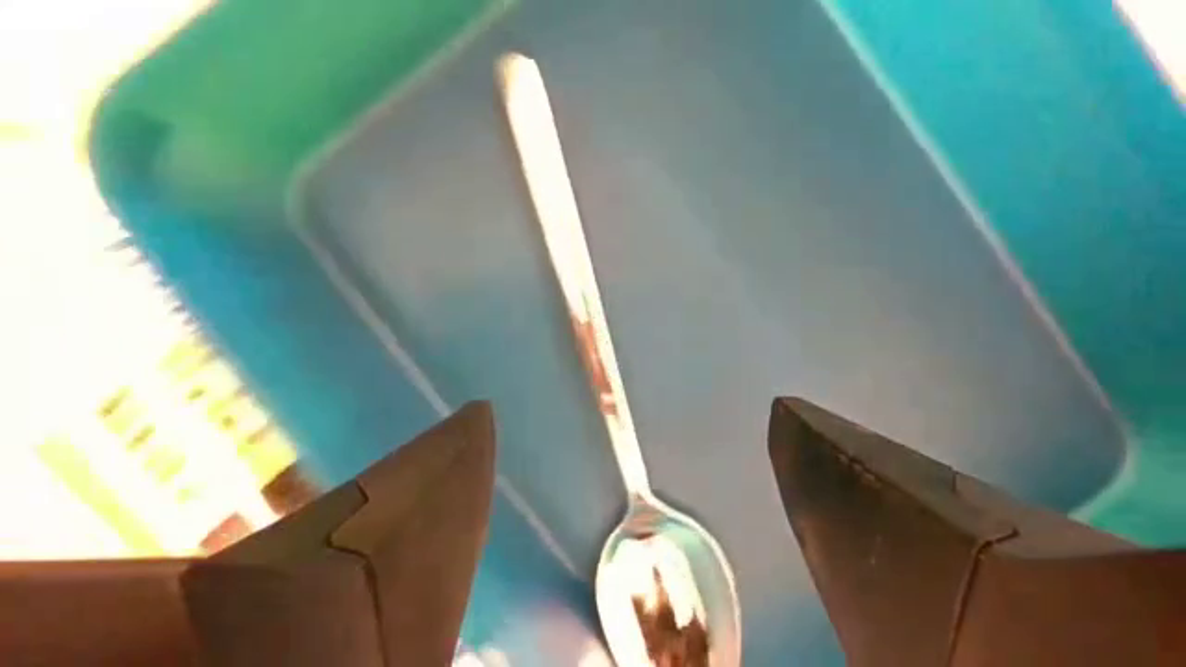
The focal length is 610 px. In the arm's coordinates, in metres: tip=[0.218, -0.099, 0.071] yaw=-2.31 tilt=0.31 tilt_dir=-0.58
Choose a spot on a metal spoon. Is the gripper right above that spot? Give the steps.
Metal spoon: at (592, 352)
Going straight down, the gripper lands at: (634, 375)
Error right in the image ≈ -0.013 m
Error up in the image ≈ 0.007 m
Image right, in the arm's axes = (cos(yaw), sin(yaw)) = (cos(-2.31), sin(-2.31)) = (-0.674, -0.739)
Image up, in the arm's axes = (-sin(yaw), cos(yaw)) = (0.739, -0.674)
Move = error right × image right + error up × image up = -0.013 × (-0.674, -0.739) + 0.007 × (0.739, -0.674) = (0.014, 0.005) m
Goal = tip + move = (0.218, -0.099) + (0.014, 0.005) = (0.232, -0.094) m
Length of the move = √(0.014² + 0.005²) = 0.015 m
Lined up (within 0.02 m)? 0.015 < 0.02, so yes
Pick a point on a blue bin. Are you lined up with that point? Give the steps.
Blue bin: at (890, 241)
Going straight down, the gripper lands at: (634, 375)
Error right in the image ≈ 0.077 m
Error up in the image ≈ 0.042 m
Image right, in the arm's axes = (cos(yaw), sin(yaw)) = (cos(-2.31), sin(-2.31)) = (-0.674, -0.739)
Image up, in the arm's axes = (-sin(yaw), cos(yaw)) = (0.739, -0.674)
Move = error right × image right + error up × image up = 0.077 × (-0.674, -0.739) + 0.042 × (0.739, -0.674) = (-0.021, -0.085) m
Goal = tip + move = (0.218, -0.099) + (-0.021, -0.085) = (0.197, -0.184) m
Length of the move = √((-0.021)² + (-0.085)²) = 0.088 m
Lined up (within 0.02 m)? 0.088 ≥ 0.02, so no
